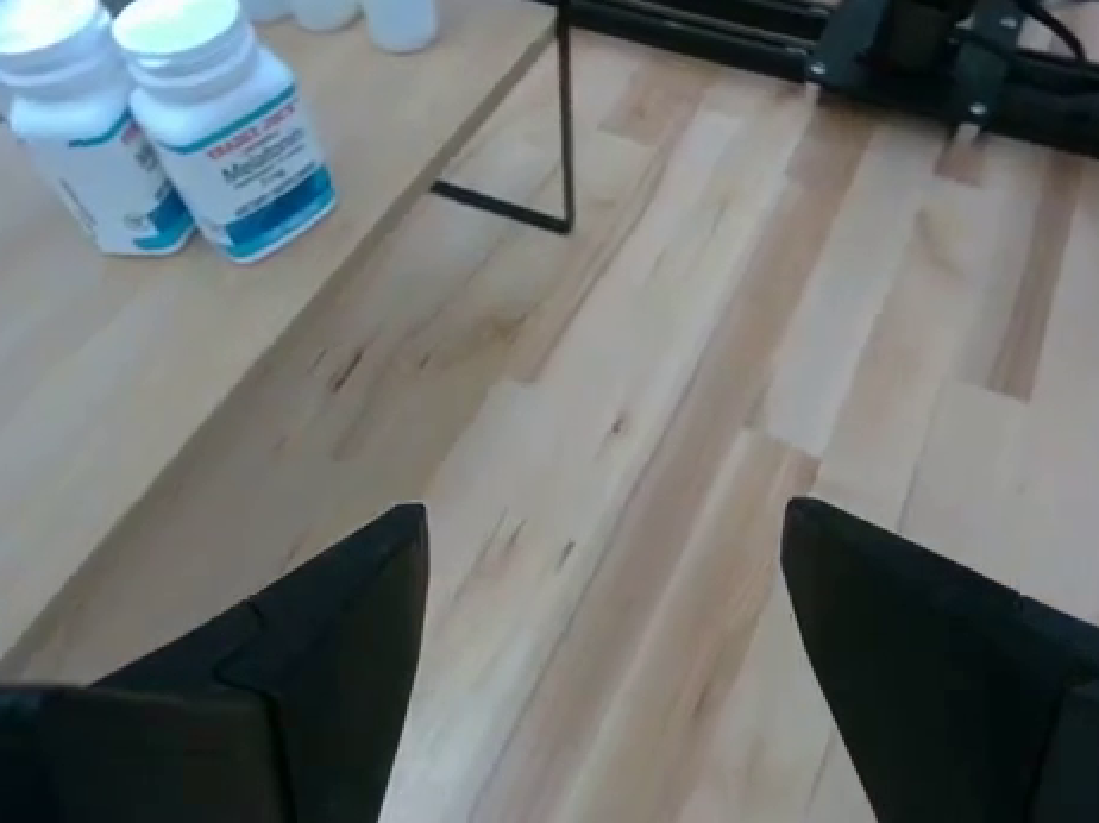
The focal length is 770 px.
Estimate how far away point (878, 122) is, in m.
0.54
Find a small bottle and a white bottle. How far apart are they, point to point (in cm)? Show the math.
Small bottle: at (396, 27), depth ~ 35.2 cm
White bottle: at (217, 101), depth ~ 24.7 cm
Offset across the image ~ 8.5 cm
Depth offset = 35.2 - 24.7 = 10.5 cm
Distance = sqrt(offset across the image**2 + depth offset**2) = sqrt(8.5**2 + 10.5**2) = 13.5 cm
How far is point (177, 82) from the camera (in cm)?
23.8
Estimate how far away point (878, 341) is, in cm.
43.9
